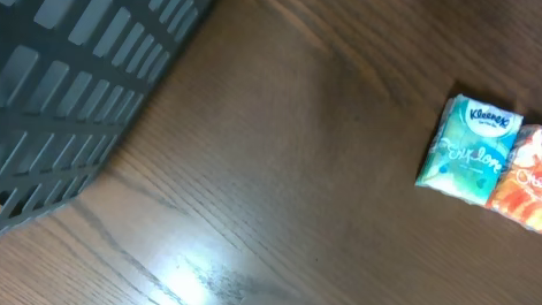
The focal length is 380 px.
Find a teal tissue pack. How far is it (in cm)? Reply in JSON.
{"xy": [464, 165], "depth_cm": 28.3}
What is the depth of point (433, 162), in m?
0.290
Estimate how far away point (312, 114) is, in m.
0.317
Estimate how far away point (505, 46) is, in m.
0.302
